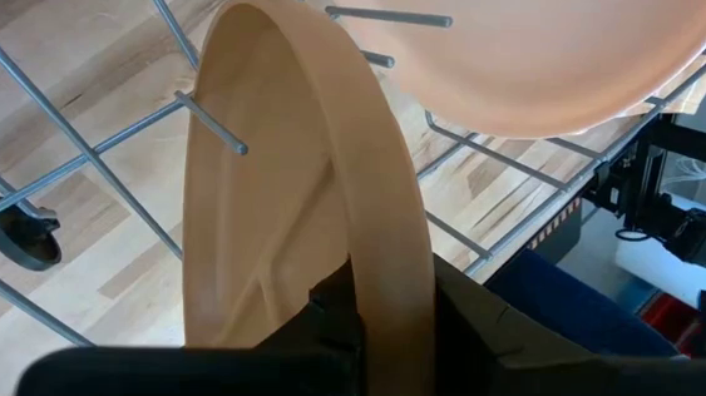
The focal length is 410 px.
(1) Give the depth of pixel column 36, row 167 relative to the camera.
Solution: Around 22 cm.
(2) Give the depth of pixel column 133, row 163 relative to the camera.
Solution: Around 25 cm.
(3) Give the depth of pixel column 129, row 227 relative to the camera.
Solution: Around 27 cm.
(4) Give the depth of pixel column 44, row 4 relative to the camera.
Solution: Around 19 cm.
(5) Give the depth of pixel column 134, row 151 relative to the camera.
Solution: Around 25 cm.
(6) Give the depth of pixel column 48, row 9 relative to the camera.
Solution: Around 19 cm.
